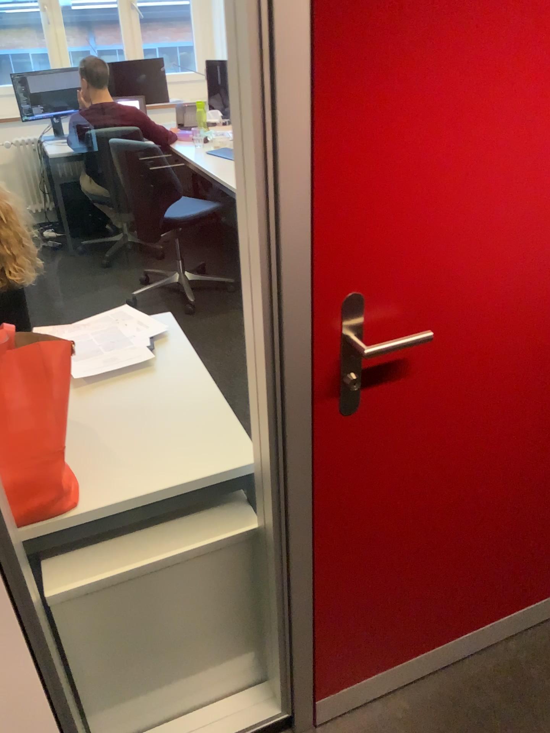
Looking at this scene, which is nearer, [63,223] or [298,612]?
[298,612]

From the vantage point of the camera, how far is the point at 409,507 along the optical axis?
4.16 ft

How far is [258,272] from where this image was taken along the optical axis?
0.89 m

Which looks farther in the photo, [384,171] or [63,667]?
[63,667]

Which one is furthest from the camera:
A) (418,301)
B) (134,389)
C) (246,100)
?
(134,389)

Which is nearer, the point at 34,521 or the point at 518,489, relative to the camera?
the point at 34,521

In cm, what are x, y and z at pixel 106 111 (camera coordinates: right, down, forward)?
(-109, -160, 393)

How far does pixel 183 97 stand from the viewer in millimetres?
4875

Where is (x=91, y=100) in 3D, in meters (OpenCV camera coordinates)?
(-1.19, -1.68, 3.95)

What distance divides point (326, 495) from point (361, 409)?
19cm

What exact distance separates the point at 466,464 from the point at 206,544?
57cm

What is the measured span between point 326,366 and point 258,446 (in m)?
0.20

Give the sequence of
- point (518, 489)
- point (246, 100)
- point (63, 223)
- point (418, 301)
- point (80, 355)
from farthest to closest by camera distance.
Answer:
point (63, 223) > point (80, 355) > point (518, 489) > point (418, 301) > point (246, 100)

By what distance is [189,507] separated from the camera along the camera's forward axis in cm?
127

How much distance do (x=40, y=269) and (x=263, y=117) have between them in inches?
141

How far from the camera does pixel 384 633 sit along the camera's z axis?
1445 millimetres

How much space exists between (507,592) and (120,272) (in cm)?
331

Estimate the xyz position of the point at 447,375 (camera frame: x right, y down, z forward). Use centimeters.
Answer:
(32, 3, 114)

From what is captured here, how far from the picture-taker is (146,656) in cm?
131

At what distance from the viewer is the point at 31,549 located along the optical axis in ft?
3.62

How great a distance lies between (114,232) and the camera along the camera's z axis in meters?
4.57

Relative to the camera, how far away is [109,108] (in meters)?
3.93

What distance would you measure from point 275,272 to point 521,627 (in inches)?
53.2
